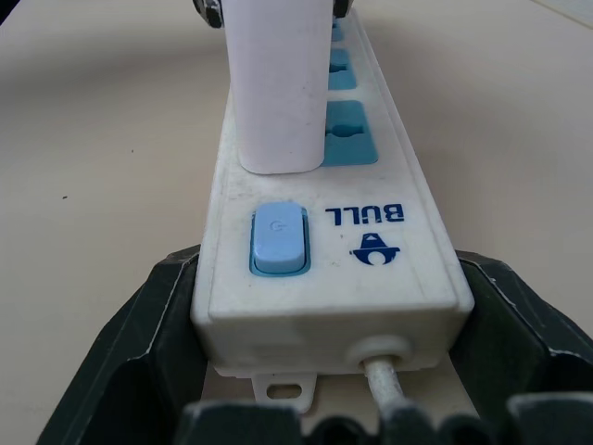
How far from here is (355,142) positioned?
100 millimetres

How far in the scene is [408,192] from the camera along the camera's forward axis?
8.7 cm

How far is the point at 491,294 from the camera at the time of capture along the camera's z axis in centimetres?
6.7

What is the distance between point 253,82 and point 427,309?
5.7 centimetres

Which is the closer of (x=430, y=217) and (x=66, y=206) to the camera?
(x=430, y=217)

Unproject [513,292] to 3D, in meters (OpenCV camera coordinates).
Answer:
(0.041, 0.013, 0.066)

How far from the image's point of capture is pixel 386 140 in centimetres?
10.1

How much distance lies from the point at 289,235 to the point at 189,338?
2.8 centimetres

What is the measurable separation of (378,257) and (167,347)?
1.70 inches

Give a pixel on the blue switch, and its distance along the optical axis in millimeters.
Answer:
(278, 239), 76 millimeters

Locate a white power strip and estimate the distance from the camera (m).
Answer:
[323,231], 0.080 m

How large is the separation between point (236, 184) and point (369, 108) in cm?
5.0

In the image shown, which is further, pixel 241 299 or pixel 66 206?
pixel 66 206

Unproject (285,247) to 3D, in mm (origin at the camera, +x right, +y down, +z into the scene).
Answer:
(-1, 5, 74)

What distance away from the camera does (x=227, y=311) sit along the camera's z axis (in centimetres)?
6.7

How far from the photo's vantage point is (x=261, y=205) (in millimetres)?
82

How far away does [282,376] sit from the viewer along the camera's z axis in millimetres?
86

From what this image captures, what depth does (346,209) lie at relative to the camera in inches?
3.32
